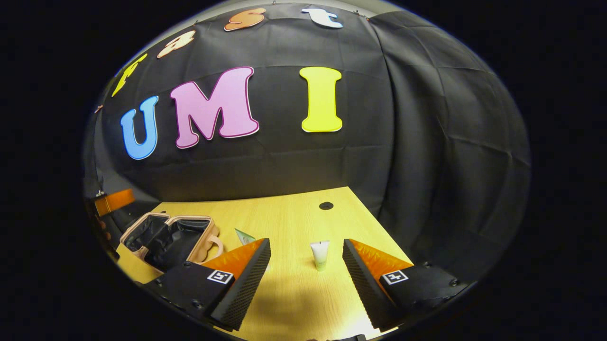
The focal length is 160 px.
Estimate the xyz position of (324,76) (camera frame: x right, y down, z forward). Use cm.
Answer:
(7.5, -43.0, 46.4)

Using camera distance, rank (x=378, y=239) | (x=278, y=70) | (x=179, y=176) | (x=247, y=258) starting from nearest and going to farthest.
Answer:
(x=247, y=258) < (x=378, y=239) < (x=278, y=70) < (x=179, y=176)

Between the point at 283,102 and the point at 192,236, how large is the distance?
0.640 meters

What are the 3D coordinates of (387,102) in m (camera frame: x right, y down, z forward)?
(0.384, -0.384, 0.552)

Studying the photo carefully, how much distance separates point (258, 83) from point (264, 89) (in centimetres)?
3.7

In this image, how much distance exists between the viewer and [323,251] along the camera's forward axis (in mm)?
250

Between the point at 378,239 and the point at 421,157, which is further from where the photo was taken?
the point at 421,157

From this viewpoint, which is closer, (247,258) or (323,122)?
(247,258)

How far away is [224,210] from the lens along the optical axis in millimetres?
569

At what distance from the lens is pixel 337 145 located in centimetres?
59.7

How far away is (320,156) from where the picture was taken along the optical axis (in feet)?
1.985

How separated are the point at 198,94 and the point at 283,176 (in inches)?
20.39

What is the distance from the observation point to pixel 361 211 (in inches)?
19.57

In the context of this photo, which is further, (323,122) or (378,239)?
(323,122)

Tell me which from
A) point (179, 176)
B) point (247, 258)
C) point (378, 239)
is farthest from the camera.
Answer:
point (179, 176)

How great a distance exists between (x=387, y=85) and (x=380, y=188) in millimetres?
602

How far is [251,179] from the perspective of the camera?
1.959ft

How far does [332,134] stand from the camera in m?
0.572

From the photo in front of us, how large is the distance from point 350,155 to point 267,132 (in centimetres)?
36.0

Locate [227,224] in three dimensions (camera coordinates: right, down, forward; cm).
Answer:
(-28.4, 21.0, 48.1)

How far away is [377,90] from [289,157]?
1.729 feet

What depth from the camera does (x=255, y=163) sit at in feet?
1.857

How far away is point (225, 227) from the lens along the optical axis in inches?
18.31
